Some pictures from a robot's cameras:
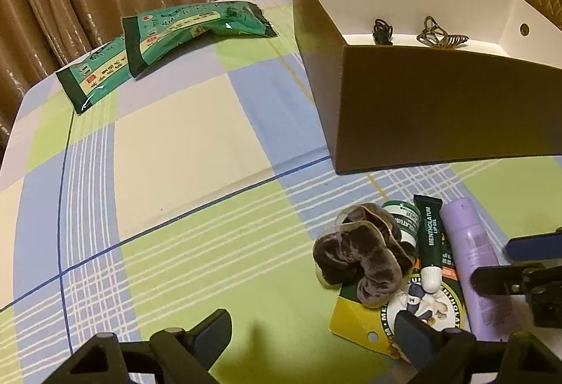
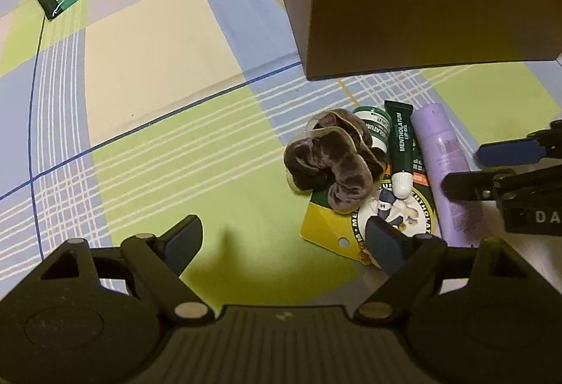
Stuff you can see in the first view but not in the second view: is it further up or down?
up
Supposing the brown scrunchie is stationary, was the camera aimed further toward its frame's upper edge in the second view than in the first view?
no
